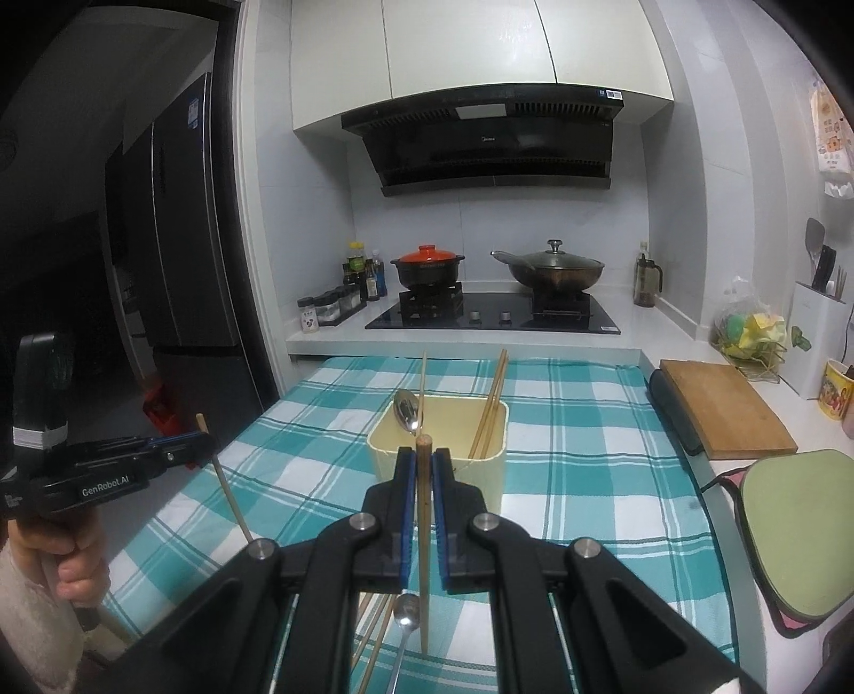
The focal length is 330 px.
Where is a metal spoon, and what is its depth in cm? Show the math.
Pixel: (404, 405)
Endpoints: (405, 389), (405, 430)
Apparent size = 430 - 389 = 41 px
Real size ≈ 5.8 cm
Distance = focal length * real size / apparent size = 330 * 5.8 / 41 = 46.7 cm
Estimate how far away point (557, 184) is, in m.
1.039
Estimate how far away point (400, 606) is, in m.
0.274
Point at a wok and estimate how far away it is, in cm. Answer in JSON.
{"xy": [555, 270], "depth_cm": 83.1}
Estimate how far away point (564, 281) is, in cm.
85.4
